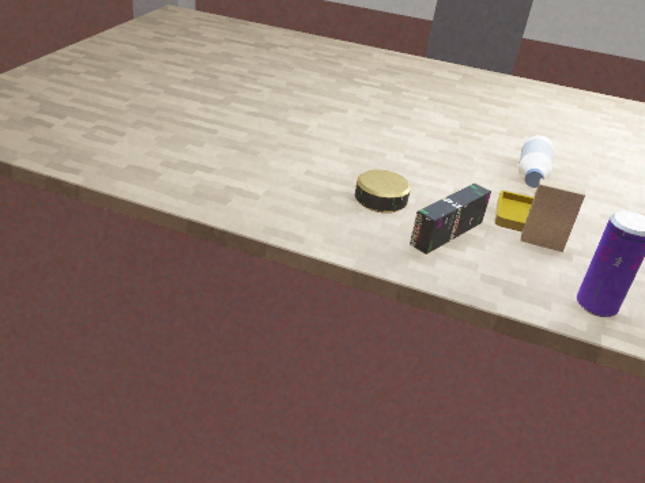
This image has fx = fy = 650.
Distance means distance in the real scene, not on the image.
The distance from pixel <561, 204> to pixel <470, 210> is 12.5 centimetres.
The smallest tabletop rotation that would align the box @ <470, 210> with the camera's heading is 40 deg.
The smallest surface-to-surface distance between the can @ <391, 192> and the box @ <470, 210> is 6.5 centimetres.
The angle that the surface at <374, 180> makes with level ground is 0 deg.
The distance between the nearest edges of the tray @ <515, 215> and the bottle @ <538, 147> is 4.2 centimetres.
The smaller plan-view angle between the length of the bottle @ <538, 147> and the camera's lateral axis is 72 deg.
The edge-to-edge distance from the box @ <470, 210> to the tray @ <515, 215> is 2.1 centimetres.
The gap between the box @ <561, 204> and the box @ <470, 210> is 5.9 centimetres.
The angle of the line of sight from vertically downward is 56 deg.
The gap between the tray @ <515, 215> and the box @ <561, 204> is 1.0 centimetres.
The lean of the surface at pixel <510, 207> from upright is 89 deg.
